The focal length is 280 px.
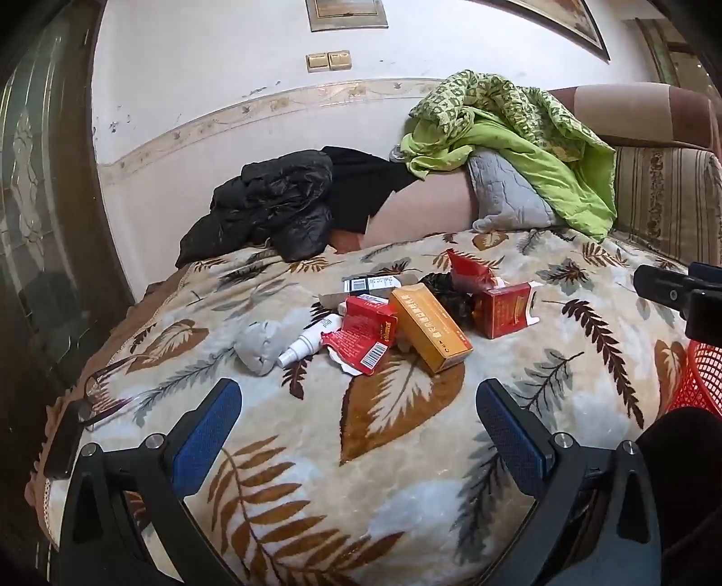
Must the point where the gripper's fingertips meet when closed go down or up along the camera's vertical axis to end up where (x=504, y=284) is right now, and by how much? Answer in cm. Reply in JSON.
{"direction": "up", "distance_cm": 5.4}

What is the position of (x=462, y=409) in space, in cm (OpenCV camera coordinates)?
(9.1, 9.7, 22.0)

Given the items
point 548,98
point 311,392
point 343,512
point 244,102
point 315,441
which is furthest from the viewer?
point 244,102

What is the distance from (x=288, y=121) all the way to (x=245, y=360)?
946 millimetres

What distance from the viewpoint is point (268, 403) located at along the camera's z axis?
0.856 feet

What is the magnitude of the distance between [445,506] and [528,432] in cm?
13.2

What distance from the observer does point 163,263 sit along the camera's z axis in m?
0.968

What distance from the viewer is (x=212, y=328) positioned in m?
0.429

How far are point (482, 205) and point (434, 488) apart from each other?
0.796 m

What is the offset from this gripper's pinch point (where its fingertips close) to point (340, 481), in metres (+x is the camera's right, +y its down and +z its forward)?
(-0.014, 0.102, 0.046)

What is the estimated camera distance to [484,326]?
0.311m

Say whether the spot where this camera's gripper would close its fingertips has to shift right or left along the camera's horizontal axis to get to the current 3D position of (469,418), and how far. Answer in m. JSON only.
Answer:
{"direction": "right", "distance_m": 0.095}

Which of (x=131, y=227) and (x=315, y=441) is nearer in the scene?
(x=315, y=441)

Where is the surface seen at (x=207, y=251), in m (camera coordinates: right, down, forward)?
(-0.445, -0.142, 0.720)

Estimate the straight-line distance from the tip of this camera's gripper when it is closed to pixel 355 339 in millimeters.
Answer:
195

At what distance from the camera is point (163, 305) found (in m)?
0.549

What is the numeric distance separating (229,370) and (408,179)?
2.433 feet

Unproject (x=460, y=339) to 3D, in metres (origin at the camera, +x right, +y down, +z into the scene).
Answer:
(0.106, 0.041, 0.273)

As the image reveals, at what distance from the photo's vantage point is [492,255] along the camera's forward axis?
556 millimetres

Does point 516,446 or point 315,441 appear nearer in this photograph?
point 516,446

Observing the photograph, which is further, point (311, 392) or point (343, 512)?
point (311, 392)

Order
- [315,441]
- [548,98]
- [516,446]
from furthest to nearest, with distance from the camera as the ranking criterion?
[548,98]
[315,441]
[516,446]

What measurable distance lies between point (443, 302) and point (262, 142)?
0.939 metres

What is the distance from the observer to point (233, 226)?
71.0cm

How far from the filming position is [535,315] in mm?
328

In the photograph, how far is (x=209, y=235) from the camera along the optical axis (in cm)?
72.7

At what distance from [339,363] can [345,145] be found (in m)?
0.921
